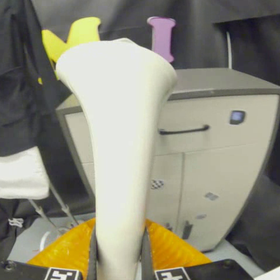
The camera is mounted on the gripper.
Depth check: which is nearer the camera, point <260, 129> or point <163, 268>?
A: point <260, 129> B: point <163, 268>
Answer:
B
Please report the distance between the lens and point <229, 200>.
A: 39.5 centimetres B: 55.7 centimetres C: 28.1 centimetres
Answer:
A
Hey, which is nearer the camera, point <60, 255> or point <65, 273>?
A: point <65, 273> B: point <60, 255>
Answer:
A
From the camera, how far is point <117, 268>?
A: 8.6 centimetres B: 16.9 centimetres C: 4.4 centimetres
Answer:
A
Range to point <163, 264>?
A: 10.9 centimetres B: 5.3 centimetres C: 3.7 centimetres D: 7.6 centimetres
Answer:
D
